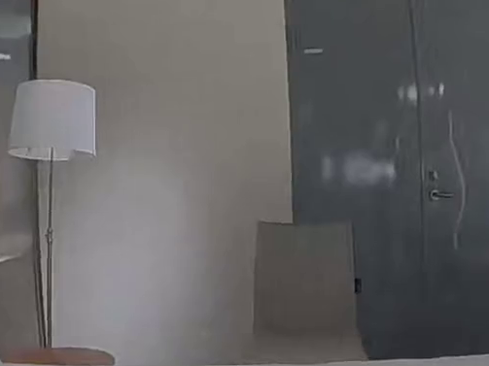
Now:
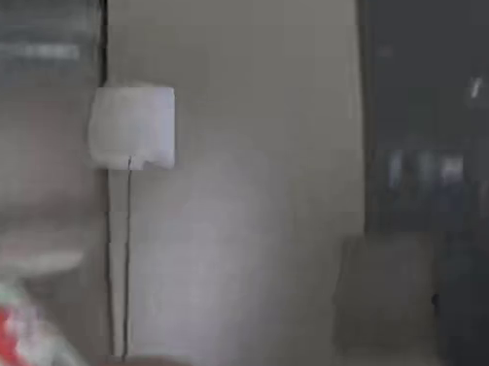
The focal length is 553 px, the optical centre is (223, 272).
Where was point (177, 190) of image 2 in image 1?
[102, 186]
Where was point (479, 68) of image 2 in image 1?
[409, 63]
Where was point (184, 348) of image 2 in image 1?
[106, 337]
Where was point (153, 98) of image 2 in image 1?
[75, 93]
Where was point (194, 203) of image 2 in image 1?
[123, 201]
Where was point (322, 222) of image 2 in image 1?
[251, 218]
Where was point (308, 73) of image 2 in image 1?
[236, 70]
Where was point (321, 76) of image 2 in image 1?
[249, 73]
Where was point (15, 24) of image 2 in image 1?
out of view
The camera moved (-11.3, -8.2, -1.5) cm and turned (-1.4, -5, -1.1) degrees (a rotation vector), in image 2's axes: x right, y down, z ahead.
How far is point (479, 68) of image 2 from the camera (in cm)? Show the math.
Same point in image 1: (409, 63)
Lens distortion: too large to triangulate
Estimated depth ≈ 266.7 cm
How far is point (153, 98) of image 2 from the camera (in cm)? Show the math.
Same point in image 1: (75, 93)
Lens distortion: too large to triangulate
Estimated depth ≈ 213.5 cm
